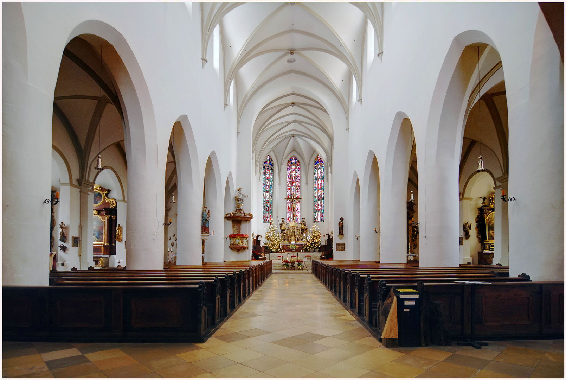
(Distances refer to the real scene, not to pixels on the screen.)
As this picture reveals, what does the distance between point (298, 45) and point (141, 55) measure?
38.1 ft

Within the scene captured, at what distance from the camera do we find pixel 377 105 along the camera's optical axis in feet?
45.1

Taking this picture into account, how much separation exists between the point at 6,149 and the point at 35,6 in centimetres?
176

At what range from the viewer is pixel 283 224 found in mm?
33375

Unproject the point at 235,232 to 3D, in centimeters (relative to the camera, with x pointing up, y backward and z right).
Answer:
(-223, -2053, -250)

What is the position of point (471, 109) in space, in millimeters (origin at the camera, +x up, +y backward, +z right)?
(2802, -13680, 6563)

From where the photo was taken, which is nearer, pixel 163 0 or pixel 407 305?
pixel 407 305

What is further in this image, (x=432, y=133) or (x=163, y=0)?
(x=432, y=133)

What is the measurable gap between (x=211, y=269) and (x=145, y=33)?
504 centimetres

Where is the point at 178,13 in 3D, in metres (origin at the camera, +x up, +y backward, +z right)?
(4.48, -10.02, -2.67)

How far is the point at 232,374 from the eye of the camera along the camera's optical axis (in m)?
3.56

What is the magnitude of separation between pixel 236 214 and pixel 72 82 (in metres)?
10.7

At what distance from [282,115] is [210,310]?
73.5ft

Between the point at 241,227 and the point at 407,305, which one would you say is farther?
the point at 241,227

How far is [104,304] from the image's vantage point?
4570 mm

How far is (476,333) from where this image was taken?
4.51m

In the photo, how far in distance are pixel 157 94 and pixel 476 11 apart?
20.9 feet

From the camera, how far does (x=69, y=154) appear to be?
13.9 metres

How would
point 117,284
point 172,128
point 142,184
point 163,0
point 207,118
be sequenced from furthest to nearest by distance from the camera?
1. point 207,118
2. point 172,128
3. point 142,184
4. point 163,0
5. point 117,284

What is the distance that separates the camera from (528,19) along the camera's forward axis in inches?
207

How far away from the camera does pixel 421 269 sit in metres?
7.63

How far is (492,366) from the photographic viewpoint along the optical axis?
3.62 m

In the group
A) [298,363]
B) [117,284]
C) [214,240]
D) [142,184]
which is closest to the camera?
[298,363]
